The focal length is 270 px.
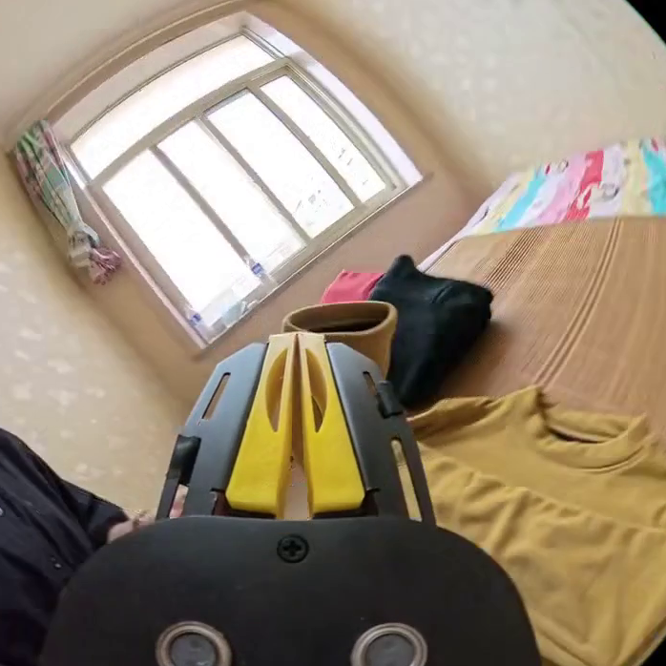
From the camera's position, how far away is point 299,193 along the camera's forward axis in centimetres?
161.9

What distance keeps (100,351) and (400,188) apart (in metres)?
2.068

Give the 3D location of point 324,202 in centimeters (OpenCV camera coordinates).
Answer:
(-3.3, -86.3, 167.3)

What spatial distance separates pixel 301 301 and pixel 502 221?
1.103 metres

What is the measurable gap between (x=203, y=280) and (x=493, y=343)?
1.533 m

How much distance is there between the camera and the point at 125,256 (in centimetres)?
118.5

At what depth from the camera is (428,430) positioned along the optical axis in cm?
43.9

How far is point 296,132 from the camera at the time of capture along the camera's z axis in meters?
1.560

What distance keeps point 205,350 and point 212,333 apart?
0.122 m

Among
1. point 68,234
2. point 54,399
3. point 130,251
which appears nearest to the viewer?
point 54,399

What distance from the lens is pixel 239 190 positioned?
4.965 ft

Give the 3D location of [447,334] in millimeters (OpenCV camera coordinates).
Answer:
(221, 1, 500)

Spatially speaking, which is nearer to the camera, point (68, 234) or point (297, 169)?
point (68, 234)

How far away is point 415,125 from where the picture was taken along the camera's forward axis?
1.534 metres

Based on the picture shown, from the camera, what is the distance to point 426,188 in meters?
1.627

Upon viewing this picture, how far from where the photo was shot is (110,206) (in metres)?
1.242

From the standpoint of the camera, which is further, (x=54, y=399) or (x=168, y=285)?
(x=168, y=285)

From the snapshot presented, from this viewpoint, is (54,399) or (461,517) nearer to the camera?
(461,517)

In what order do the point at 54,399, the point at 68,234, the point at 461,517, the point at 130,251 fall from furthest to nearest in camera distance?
the point at 130,251, the point at 68,234, the point at 54,399, the point at 461,517

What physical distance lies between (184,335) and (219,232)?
676 millimetres

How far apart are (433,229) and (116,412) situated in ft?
6.749

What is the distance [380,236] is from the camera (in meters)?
1.605

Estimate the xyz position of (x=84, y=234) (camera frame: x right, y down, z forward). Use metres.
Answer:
(-1.297, -0.560, 0.972)
